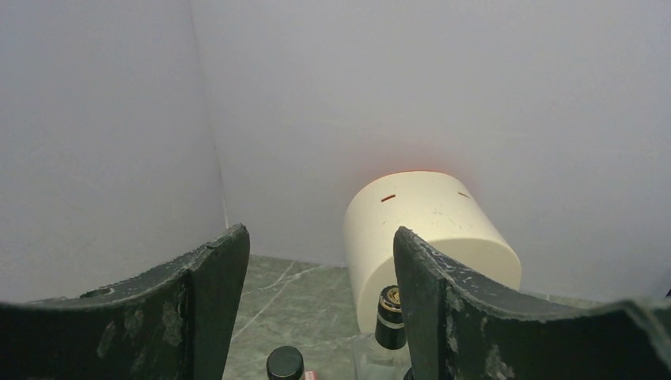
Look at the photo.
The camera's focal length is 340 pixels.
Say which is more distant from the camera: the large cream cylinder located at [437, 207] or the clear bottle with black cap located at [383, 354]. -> large cream cylinder
